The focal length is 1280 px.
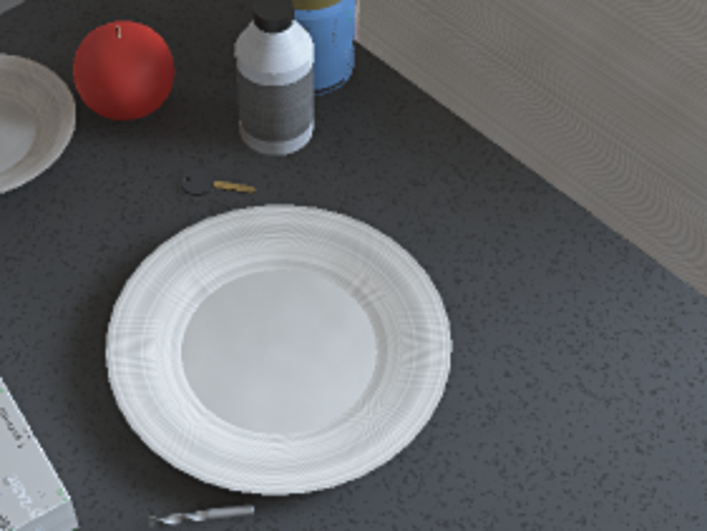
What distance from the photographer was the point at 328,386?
0.88 meters

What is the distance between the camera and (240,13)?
3.657 ft

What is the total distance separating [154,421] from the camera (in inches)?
33.41

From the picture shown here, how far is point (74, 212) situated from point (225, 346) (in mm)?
174

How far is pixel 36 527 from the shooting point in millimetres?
787

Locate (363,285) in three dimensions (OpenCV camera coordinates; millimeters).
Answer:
(7, 14, 929)

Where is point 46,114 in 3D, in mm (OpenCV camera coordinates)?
(-248, -122, 1021)

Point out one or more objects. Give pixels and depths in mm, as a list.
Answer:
- jar (318, 6): 975 mm
- bottle (275, 79): 947 mm

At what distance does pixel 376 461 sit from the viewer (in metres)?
0.83

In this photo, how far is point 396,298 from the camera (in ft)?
3.02

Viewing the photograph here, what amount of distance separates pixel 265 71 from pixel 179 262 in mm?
155

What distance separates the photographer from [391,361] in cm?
89.1

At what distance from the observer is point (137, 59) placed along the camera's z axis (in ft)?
3.21
